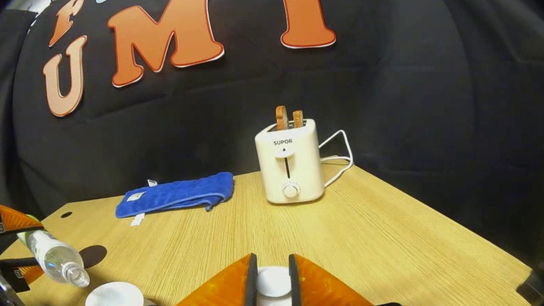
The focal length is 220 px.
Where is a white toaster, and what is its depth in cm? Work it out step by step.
Position in the image: (287, 149)
Opposite edges: (260, 167), (319, 157)
Apparent size = sqrt((319 - 260)^2 + (167 - 157)^2) = 60 px
True size: about 12.0 cm
Depth = focal length * true size / apparent size = 220 * 12.0 / 60 = 44.0 cm
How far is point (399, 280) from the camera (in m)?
0.178
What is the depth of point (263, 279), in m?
0.119
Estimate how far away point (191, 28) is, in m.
0.487
